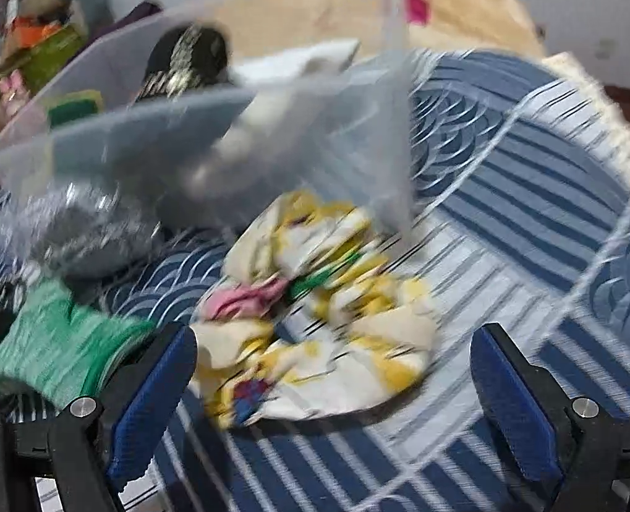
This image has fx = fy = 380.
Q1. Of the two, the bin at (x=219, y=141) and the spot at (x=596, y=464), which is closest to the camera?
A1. spot at (x=596, y=464)

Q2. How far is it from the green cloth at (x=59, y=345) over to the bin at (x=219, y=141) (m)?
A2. 0.106

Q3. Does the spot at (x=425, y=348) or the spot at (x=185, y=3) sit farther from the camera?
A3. spot at (x=185, y=3)

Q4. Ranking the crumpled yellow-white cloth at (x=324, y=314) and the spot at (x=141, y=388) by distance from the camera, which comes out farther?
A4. crumpled yellow-white cloth at (x=324, y=314)

